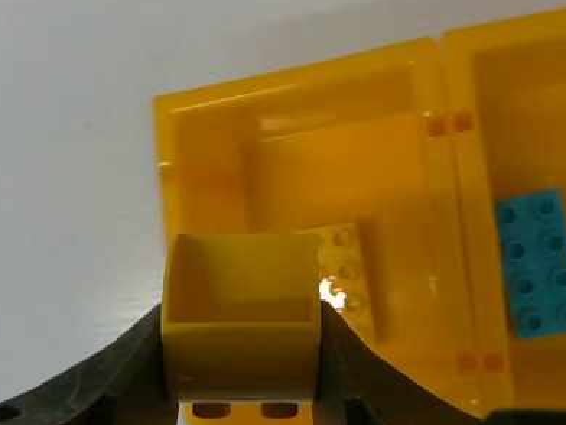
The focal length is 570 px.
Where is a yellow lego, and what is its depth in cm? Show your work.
Position in the image: (241, 310)
Edge pixels: (241, 234), (241, 402)
Span in pixels = 402 - 234 = 168 px
True span: about 3.6 cm
Depth = focal length * true span / span in pixels = 570 * 3.6 / 168 = 12.2 cm
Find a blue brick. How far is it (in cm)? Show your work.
Position in the image: (540, 262)
Edge pixels: (523, 196), (554, 334)
Span in pixels = sqrt((554 - 523)^2 + (334 - 196)^2) = 141 px
True span: about 6.3 cm
Depth = focal length * true span / span in pixels = 570 * 6.3 / 141 = 25.5 cm
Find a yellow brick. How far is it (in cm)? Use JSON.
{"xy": [351, 279], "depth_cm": 28.2}
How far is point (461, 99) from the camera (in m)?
0.208
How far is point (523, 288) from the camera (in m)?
0.254
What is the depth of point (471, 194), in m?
0.207
